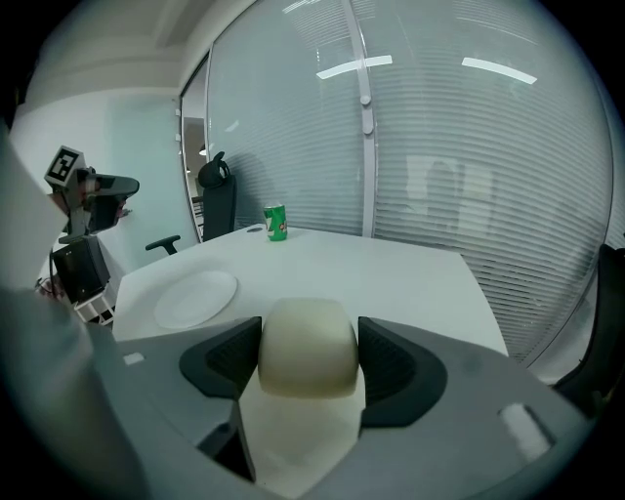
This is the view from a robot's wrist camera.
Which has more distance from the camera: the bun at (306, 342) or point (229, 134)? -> point (229, 134)
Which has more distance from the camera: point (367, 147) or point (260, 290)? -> point (367, 147)
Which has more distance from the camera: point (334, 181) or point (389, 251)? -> point (334, 181)
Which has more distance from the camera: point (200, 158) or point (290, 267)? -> point (200, 158)
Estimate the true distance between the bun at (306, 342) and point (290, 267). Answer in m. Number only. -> 0.239
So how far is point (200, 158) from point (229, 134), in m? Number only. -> 1.500
